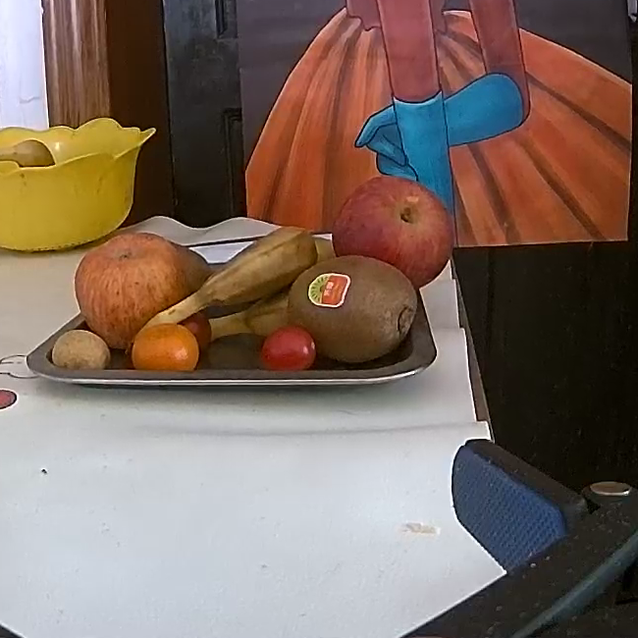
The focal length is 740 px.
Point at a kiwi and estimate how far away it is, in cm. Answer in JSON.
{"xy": [354, 308], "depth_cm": 35.7}
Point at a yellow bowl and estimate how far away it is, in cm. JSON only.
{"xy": [50, 197], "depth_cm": 67.1}
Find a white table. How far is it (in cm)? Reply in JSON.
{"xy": [207, 477], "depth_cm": 27.4}
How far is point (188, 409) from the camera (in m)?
0.339
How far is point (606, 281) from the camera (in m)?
1.056
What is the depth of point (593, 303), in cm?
106.6
